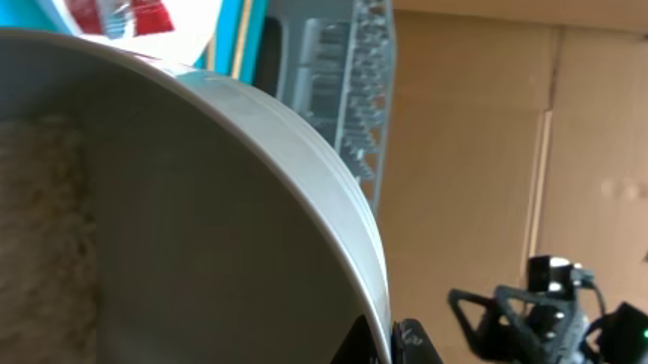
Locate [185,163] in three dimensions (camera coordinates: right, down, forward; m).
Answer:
(-0.034, -0.005, 0.128)

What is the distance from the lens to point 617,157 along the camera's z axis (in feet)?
3.415

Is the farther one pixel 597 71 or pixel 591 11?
pixel 597 71

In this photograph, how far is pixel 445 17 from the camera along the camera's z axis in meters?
1.112

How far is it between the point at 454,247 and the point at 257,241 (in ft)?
3.269

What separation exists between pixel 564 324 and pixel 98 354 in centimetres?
43.5

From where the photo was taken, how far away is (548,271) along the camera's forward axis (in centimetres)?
52.0

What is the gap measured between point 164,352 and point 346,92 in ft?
1.243

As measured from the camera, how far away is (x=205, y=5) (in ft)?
1.150

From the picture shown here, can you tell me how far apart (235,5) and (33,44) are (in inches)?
14.83

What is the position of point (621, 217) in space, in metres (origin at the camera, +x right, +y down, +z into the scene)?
(0.671, 0.081, 1.027)

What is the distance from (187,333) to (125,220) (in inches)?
1.45

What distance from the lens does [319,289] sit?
0.414 feet

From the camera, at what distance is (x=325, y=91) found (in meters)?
0.497

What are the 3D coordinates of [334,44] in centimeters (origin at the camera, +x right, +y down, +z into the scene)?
(1.2, -14.1, 49.8)

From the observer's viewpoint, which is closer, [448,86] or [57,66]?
[57,66]

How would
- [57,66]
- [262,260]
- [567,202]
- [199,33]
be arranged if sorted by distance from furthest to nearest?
[567,202] → [199,33] → [262,260] → [57,66]

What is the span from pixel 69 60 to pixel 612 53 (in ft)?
4.050

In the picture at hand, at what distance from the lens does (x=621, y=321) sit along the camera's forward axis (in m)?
0.492

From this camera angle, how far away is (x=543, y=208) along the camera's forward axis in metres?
1.051

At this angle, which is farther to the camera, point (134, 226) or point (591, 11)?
point (591, 11)

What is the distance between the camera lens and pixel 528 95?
1.073m

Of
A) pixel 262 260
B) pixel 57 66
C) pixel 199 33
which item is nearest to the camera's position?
pixel 57 66
